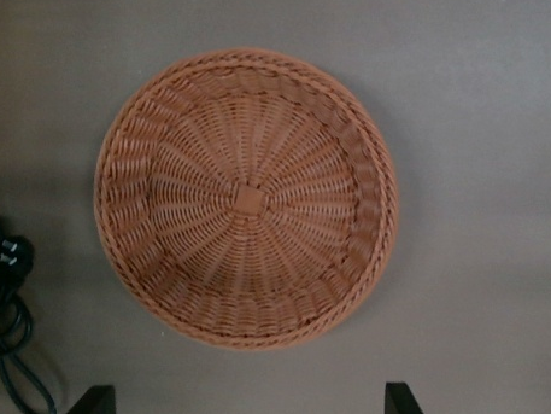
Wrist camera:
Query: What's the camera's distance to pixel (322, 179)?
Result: 0.481m
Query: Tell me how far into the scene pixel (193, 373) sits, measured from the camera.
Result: 0.560m
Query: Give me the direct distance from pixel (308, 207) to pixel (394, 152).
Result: 0.107m
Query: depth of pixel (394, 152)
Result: 0.480m
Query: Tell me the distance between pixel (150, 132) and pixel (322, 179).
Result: 0.179m
